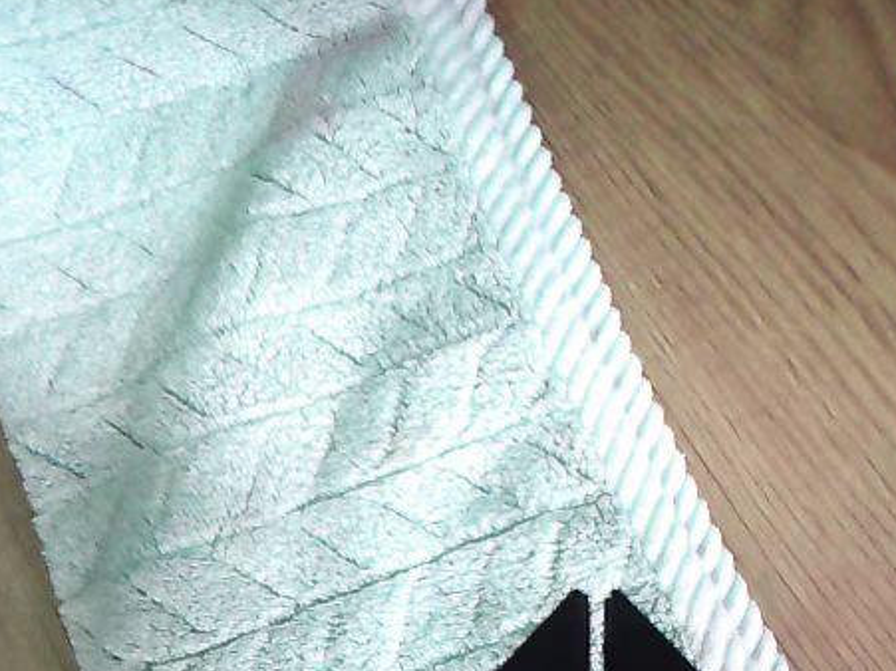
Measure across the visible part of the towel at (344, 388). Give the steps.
Actual size ≈ 13.8 cm
Edge pixels: (25, 492), (609, 302)
Size in the image = √((609 − 25)² + (492 − 302)²) = 614 px
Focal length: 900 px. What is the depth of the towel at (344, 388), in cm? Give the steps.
Distance = focal length × actual size / size in the image = 900 × 13.8 / 614 = 20.2 cm
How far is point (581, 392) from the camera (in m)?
0.20
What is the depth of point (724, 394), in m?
0.20
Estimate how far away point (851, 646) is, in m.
0.19
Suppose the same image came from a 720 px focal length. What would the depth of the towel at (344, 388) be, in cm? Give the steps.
Distance = focal length × actual size / size in the image = 720 × 13.8 / 614 = 16.2 cm
